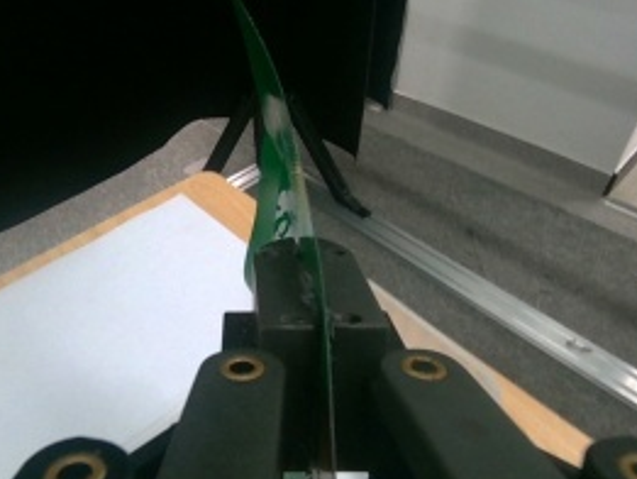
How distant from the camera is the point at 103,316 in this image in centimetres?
46.5

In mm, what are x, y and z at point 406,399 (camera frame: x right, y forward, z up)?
(10, 66, -19)

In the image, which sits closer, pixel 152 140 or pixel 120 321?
pixel 120 321

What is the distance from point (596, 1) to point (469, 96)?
45.9cm

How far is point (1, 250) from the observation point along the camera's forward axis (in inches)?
56.75

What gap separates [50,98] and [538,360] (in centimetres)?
134.0

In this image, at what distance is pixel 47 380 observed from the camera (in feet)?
1.361

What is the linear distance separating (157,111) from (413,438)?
5.446ft

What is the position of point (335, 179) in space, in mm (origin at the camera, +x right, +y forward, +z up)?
(45, 1577, 174)

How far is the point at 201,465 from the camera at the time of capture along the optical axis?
0.054 m

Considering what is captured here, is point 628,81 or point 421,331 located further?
point 628,81

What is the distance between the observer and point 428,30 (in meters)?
1.774

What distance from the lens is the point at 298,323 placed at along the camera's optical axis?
82mm

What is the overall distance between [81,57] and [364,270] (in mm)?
920

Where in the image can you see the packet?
[274,191]

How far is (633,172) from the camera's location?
5.751ft

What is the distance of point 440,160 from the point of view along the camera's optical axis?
1798mm

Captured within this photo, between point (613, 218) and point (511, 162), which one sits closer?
point (613, 218)
